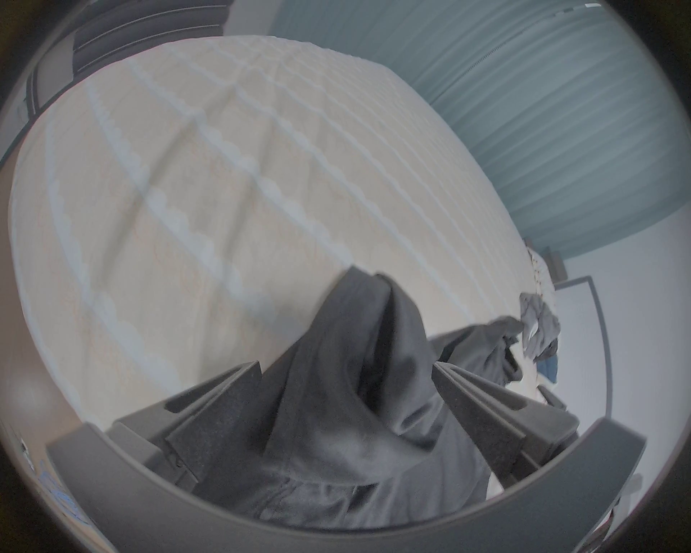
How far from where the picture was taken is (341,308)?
133 mm

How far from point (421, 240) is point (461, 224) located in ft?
0.576

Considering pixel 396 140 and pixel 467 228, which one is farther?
pixel 467 228

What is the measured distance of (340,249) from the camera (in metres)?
0.159

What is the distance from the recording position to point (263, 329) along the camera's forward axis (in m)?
0.111

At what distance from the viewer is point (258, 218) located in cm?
12.8

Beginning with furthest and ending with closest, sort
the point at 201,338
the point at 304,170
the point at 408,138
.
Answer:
the point at 408,138 → the point at 304,170 → the point at 201,338

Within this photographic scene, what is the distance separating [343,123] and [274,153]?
14.2 cm

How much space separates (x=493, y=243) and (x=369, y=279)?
494mm

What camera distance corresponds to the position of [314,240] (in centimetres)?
14.8

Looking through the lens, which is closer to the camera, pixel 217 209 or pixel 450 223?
pixel 217 209

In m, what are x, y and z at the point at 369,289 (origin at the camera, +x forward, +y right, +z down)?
(0.145, 0.019, 0.010)

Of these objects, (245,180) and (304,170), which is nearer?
(245,180)

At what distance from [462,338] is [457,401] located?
178 millimetres

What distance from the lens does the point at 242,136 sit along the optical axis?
5.36 inches

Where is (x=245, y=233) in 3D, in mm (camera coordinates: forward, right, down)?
(121, -70, -30)

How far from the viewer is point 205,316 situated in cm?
9.5

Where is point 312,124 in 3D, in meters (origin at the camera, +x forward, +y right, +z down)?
(0.188, -0.039, -0.186)

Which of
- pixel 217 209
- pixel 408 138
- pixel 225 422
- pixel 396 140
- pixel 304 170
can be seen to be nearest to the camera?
pixel 225 422

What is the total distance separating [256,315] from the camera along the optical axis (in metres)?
0.111

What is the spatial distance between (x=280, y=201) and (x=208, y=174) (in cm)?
6.3

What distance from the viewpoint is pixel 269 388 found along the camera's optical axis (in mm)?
99

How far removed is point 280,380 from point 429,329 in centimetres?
16.0
